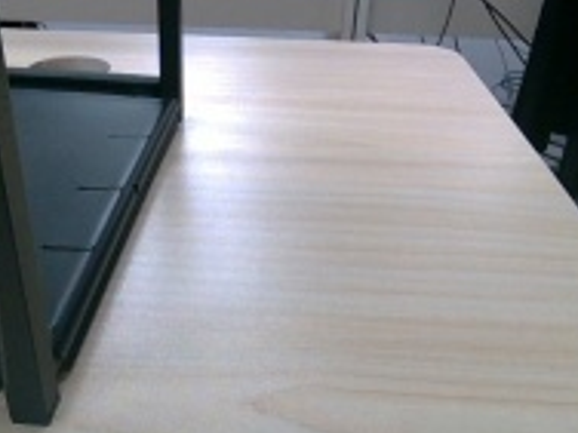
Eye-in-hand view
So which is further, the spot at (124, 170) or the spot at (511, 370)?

the spot at (124, 170)

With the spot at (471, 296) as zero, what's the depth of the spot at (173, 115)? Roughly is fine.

roughly 50 mm

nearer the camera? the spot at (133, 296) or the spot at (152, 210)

the spot at (133, 296)

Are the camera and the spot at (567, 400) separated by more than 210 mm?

no

